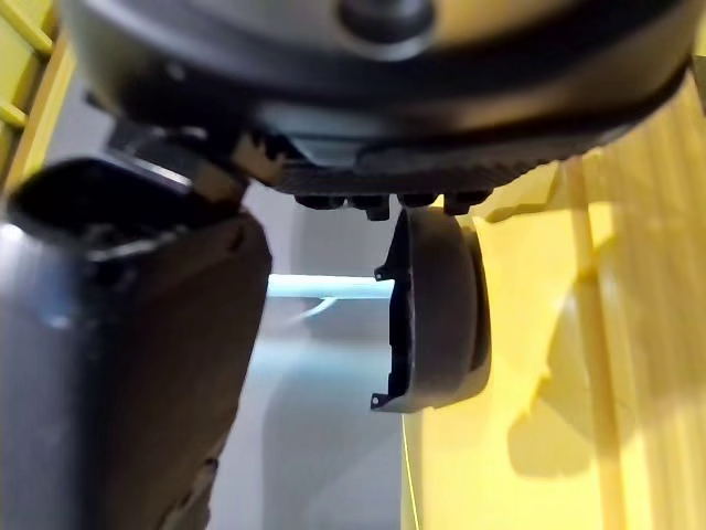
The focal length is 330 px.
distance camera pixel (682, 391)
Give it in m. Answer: 0.078
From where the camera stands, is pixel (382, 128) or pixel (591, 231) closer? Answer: pixel (382, 128)
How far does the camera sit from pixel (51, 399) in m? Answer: 0.042
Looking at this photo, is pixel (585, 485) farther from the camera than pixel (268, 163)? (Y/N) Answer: Y
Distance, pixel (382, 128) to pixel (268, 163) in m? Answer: 0.023
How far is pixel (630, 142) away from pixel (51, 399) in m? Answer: 0.135
